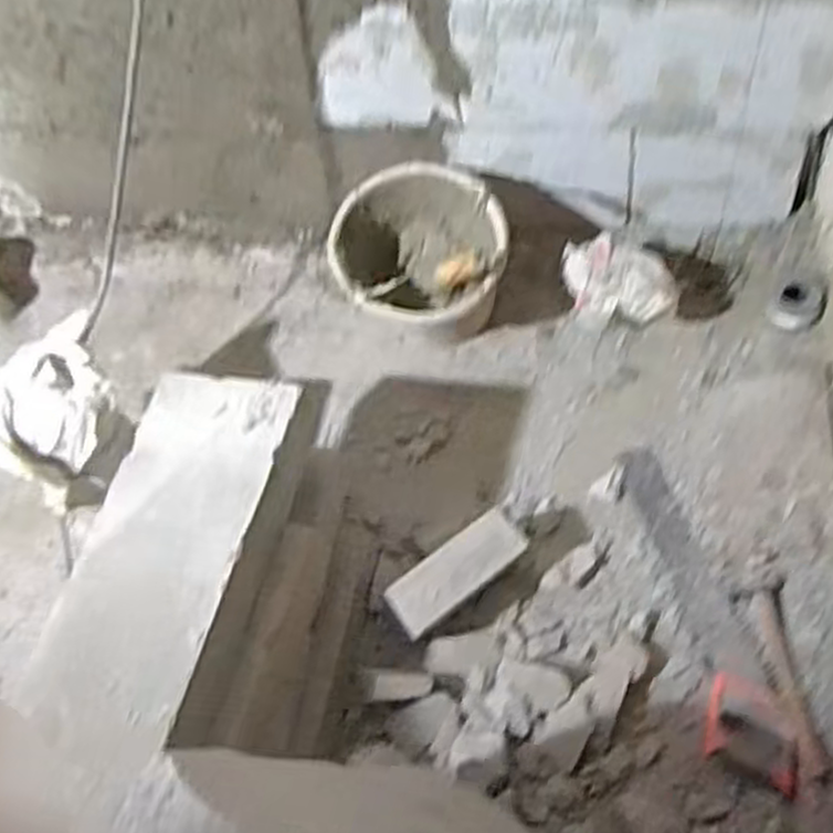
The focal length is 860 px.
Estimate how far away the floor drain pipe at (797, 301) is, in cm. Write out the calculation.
Endpoints: (768, 305), (827, 305)
Physical size ≈ 9.7 cm
Apparent size = 827 - 768 = 59 px
Distance from the camera = focal length × physical size / apparent size = 860 × 9.7 / 59 = 141.4 cm
